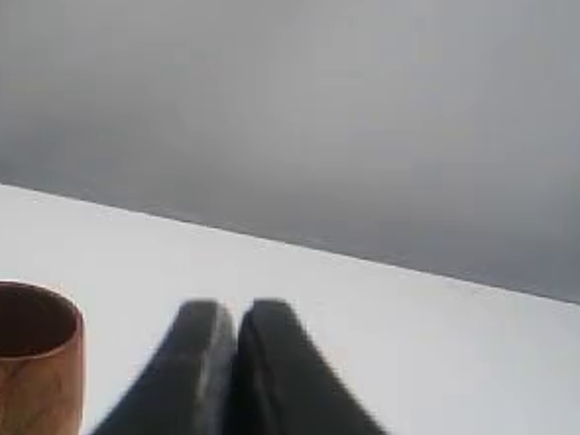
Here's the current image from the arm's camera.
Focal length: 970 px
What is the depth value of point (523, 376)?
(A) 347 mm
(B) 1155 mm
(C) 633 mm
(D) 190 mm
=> C
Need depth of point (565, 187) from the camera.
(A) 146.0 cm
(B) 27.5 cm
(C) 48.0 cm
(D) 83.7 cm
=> D
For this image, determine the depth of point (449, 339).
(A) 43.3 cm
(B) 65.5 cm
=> B
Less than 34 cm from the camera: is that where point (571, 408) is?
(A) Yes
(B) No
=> B
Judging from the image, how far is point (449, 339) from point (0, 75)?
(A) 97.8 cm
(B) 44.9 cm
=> B
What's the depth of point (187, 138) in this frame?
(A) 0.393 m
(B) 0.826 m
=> B
